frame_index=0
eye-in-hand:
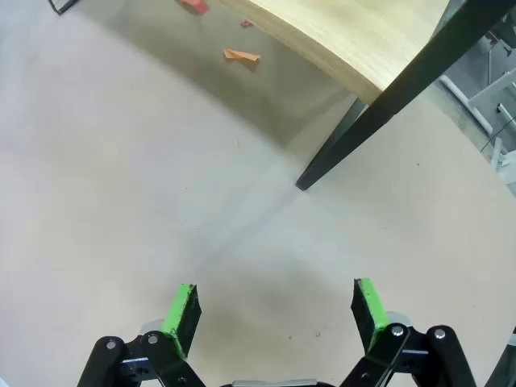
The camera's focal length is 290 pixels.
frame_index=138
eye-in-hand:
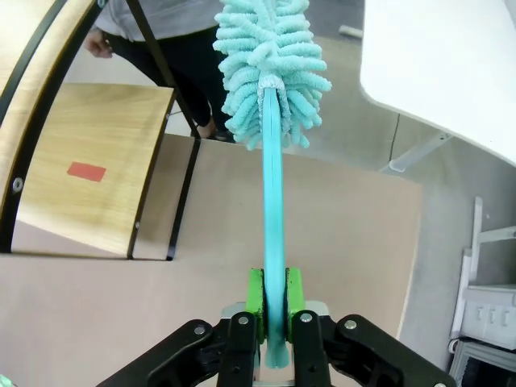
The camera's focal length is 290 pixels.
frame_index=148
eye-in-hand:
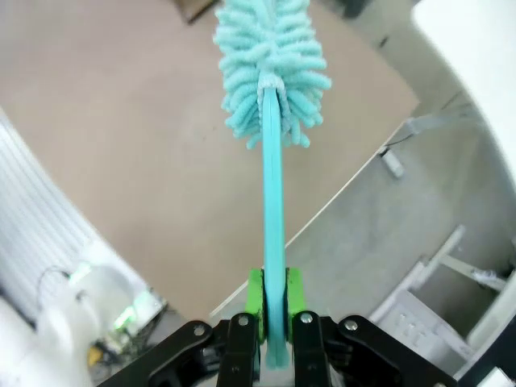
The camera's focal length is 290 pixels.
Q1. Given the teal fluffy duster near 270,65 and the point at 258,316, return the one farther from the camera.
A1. the teal fluffy duster near 270,65

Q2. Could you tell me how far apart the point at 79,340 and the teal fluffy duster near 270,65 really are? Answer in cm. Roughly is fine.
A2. approximately 49 centimeters

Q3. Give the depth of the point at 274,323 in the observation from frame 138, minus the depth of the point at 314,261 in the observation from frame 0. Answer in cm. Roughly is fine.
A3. -13 centimeters

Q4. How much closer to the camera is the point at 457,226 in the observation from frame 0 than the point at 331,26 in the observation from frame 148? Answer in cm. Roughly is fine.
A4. 17 centimeters

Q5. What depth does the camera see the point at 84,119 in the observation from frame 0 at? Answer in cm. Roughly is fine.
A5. approximately 26 centimeters

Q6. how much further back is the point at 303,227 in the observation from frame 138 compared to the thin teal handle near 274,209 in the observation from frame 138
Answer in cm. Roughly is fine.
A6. approximately 31 centimeters

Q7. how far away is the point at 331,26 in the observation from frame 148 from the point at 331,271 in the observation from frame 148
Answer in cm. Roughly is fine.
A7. approximately 122 centimeters

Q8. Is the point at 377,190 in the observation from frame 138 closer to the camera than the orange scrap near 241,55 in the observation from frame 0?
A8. no

